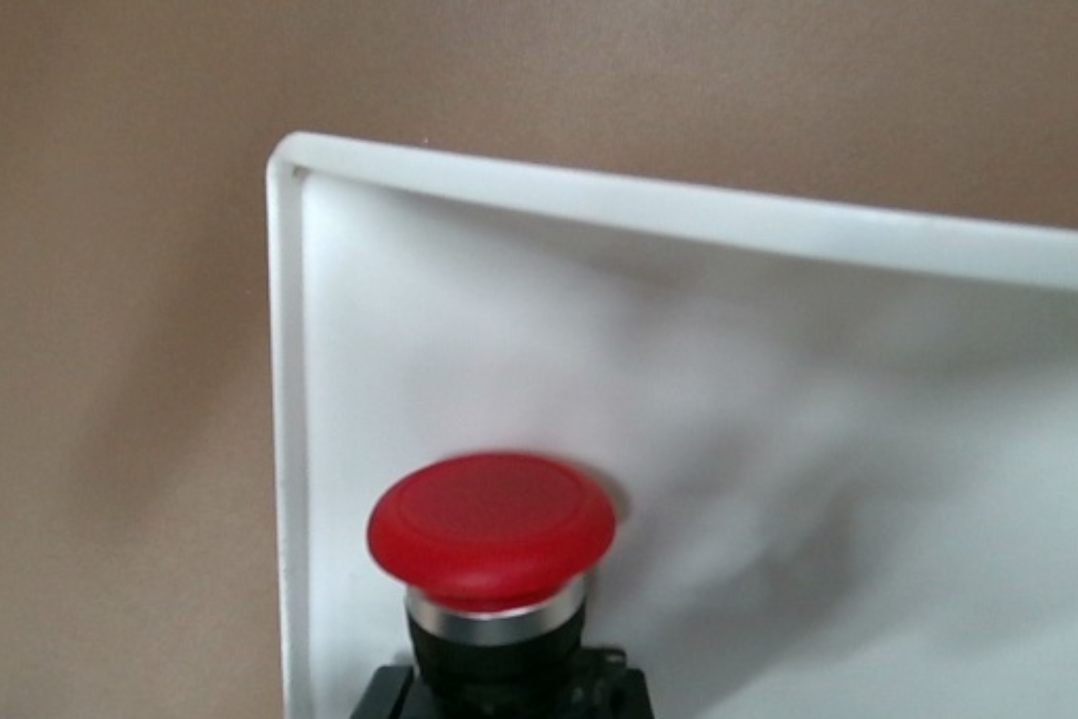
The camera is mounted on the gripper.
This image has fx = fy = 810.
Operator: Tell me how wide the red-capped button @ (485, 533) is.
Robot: I'd say 3.9 cm.
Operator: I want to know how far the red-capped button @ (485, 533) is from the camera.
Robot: Depth: 12.4 cm.
